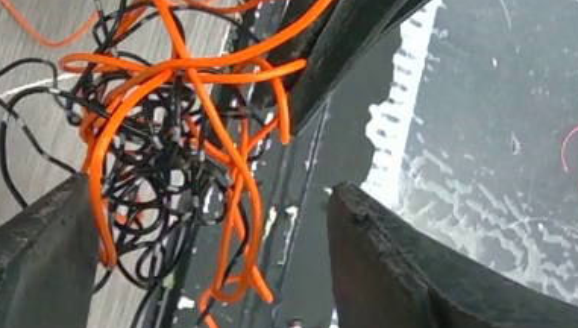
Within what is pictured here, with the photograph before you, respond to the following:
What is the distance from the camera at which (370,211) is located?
0.122 metres

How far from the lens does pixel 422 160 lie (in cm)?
44.3

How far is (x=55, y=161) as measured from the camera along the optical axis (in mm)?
323

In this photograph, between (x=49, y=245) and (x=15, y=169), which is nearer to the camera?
(x=49, y=245)

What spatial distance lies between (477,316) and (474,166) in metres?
0.409

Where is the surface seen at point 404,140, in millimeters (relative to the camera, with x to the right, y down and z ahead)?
(73, -16, 434)

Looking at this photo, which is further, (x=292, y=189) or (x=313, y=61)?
(x=292, y=189)

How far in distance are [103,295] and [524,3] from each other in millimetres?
355

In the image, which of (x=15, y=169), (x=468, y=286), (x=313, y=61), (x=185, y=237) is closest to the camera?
(x=468, y=286)

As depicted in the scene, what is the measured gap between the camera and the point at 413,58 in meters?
0.435

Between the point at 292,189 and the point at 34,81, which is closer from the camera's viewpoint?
the point at 34,81

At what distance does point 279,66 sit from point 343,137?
0.891ft

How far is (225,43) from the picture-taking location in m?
0.369

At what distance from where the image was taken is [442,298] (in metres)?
0.082

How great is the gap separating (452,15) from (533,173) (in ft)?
0.438

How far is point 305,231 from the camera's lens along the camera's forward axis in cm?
40.0

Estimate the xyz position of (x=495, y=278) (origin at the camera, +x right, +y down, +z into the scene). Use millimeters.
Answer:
(28, 15, 95)

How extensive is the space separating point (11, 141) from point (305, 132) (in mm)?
170

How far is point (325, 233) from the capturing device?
40.6 centimetres

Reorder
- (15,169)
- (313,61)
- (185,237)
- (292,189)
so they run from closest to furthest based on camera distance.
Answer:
(313,61), (15,169), (185,237), (292,189)

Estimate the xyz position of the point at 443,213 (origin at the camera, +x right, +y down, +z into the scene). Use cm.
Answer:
(10.2, 3.2, 45.5)

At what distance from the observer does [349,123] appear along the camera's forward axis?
41.2 cm
